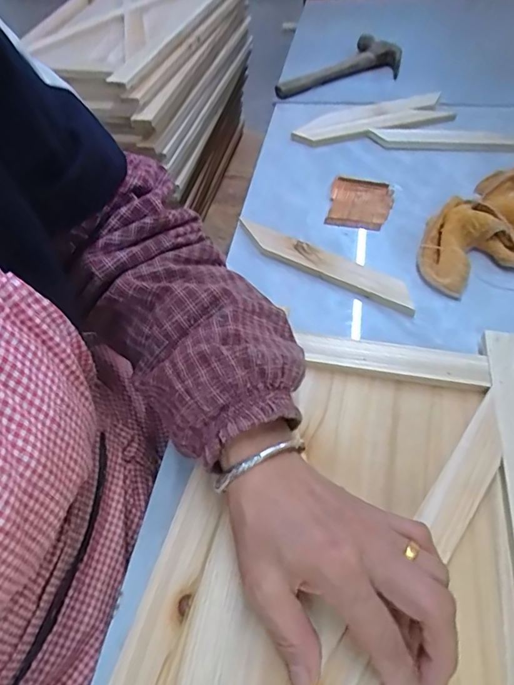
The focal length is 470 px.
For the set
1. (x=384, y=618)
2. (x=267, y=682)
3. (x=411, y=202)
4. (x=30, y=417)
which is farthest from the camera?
(x=411, y=202)

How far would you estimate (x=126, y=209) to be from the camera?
0.940 feet

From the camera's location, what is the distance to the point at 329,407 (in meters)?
0.354

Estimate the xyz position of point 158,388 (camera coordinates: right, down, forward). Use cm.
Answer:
(-5.9, 2.8, 28.7)

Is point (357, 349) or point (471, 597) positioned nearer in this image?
point (471, 597)

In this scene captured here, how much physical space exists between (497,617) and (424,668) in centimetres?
5.8

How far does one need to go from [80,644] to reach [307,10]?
0.995m

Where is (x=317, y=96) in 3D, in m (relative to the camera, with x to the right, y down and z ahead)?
(0.089, -0.357, 0.690)

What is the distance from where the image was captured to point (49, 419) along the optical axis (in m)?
0.210

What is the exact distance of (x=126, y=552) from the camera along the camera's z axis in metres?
0.319

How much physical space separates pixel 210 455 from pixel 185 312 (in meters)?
0.083

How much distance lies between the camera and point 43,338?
8.61 inches

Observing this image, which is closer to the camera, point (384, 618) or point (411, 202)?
point (384, 618)

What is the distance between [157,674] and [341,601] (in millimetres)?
111

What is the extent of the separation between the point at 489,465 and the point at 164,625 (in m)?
0.219

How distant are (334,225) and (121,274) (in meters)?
0.279

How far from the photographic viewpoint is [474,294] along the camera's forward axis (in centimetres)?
41.9

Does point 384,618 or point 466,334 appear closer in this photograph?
point 384,618

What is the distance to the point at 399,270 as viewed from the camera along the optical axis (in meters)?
0.435

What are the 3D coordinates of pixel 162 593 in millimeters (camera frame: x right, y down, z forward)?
(-55, 146, 276)

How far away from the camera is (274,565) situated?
0.775 ft

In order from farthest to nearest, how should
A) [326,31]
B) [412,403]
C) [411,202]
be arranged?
1. [326,31]
2. [411,202]
3. [412,403]

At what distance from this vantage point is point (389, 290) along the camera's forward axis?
0.419 meters
